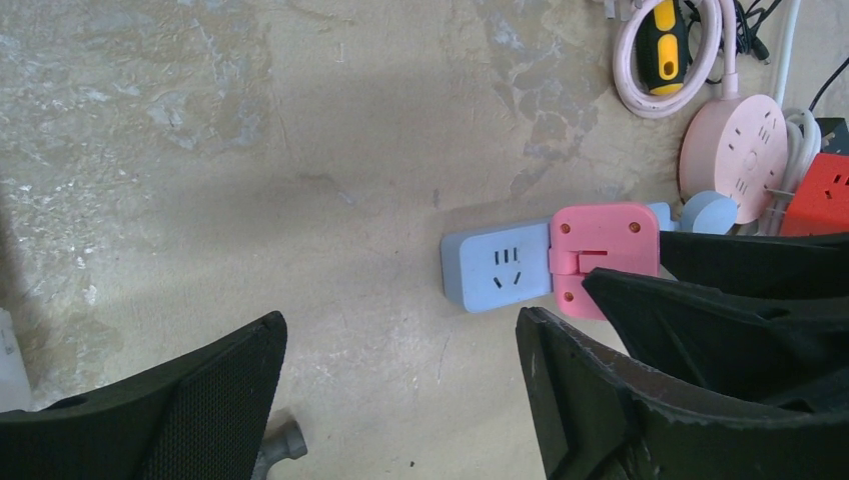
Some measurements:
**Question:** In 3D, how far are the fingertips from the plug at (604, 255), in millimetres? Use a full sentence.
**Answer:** The distance separating the plug at (604, 255) from the fingertips is 135 millimetres.

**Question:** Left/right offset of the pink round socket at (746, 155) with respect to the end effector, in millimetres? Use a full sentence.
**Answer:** I need to move sideways to line up with the pink round socket at (746, 155), and the move is 251 millimetres to the right.

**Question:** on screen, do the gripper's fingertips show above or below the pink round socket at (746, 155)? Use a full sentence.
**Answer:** The gripper's fingertips appear below the pink round socket at (746, 155) in the image.

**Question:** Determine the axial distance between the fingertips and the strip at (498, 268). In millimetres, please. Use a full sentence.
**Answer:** Depth-wise, along the approach, the strip at (498, 268) lies in front of the fingers by 70 millimetres.

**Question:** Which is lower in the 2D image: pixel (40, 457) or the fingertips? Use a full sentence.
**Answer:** Pixel (40, 457) is lower in the 2D image.

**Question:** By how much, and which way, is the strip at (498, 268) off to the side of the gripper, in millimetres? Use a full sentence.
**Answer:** The arm's lateral step to align the jaws with the strip at (498, 268) is 46 millimetres to the right.

